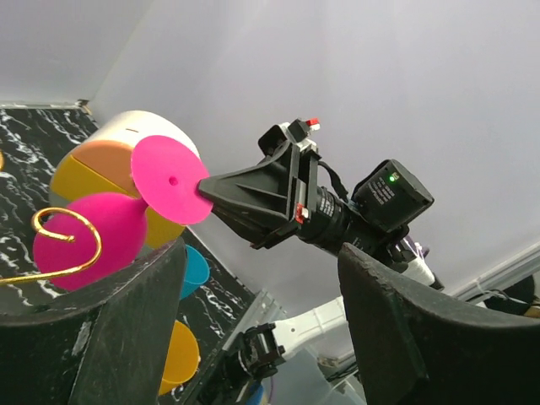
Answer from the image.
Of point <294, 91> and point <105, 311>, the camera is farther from point <294, 91>.
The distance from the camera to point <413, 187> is 30.5 cm.
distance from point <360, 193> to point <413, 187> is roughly 5.2 cm
